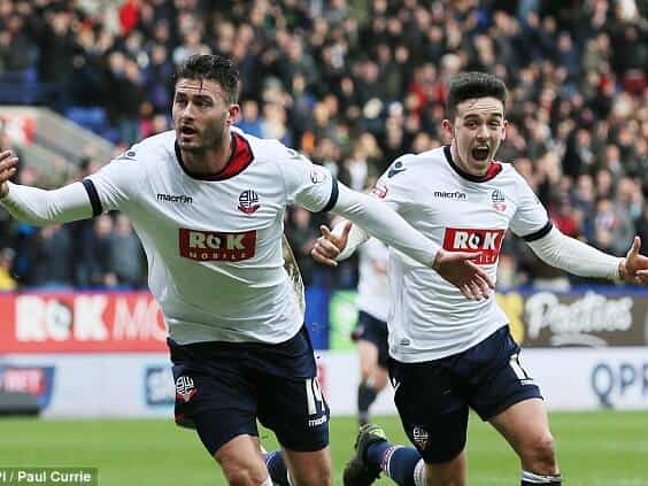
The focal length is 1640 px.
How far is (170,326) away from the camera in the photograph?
26.6ft

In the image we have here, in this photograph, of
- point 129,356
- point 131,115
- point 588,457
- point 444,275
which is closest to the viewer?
point 444,275

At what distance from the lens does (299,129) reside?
2372 centimetres

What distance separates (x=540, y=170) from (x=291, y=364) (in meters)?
16.6

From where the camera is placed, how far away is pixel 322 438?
27.0 feet

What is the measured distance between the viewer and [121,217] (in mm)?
20818

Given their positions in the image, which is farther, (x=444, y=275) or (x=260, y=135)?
(x=260, y=135)

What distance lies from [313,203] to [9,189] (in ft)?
4.79

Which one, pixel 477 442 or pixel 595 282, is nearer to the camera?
pixel 477 442

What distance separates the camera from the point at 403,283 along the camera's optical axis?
359 inches

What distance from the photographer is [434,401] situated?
8.93 m

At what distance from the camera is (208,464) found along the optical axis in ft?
45.9

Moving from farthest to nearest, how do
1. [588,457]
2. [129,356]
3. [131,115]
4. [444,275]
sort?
[131,115] > [129,356] > [588,457] > [444,275]

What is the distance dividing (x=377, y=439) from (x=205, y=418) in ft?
8.19

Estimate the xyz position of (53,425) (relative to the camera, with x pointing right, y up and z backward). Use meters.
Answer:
(-3.03, -2.04, -18.37)

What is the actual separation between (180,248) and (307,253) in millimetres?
13258

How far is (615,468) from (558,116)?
13465mm

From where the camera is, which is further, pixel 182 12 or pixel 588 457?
pixel 182 12

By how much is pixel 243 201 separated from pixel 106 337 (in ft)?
41.1

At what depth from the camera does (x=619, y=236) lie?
935 inches

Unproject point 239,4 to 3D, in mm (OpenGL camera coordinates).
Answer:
(-1363, 3856, -26472)

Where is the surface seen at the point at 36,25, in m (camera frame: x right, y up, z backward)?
(-4.25, 3.21, -24.26)

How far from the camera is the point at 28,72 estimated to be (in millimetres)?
24572
